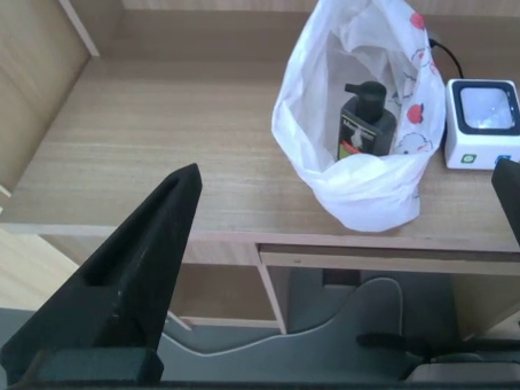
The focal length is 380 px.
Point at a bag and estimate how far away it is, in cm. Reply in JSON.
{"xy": [362, 40], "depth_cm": 59.4}
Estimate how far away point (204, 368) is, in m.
1.022
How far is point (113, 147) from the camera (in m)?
0.537
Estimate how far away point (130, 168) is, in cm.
51.5
